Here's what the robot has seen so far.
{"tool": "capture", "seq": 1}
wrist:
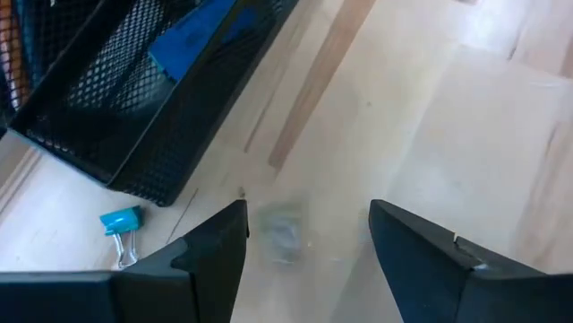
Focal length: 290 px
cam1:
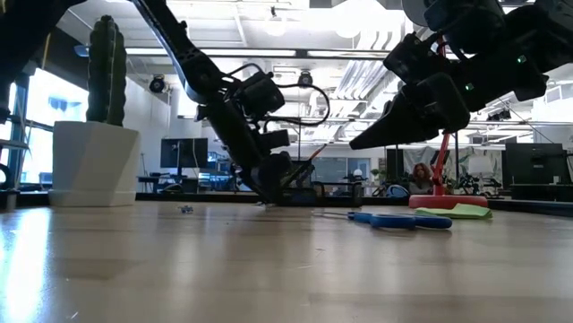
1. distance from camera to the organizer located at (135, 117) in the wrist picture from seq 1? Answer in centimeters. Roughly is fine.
~14 cm
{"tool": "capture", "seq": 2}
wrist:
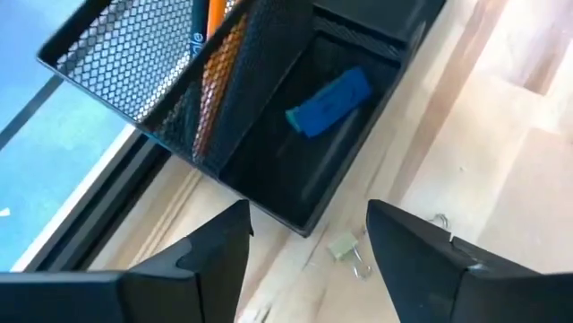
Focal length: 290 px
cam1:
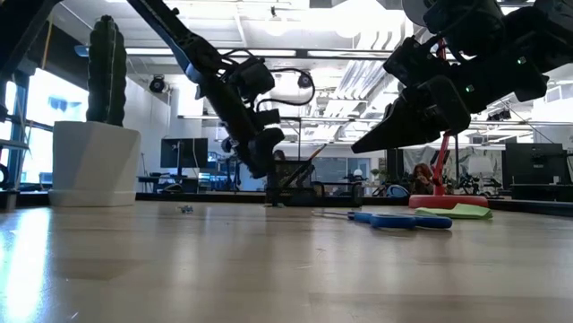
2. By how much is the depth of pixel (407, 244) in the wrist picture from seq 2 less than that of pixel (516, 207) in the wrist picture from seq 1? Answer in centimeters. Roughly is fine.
3 cm
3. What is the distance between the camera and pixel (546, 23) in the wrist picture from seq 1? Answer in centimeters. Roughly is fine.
~13 cm
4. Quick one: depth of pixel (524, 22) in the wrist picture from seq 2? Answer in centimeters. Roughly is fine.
~19 cm
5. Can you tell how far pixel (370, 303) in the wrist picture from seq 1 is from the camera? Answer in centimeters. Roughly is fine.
~11 cm
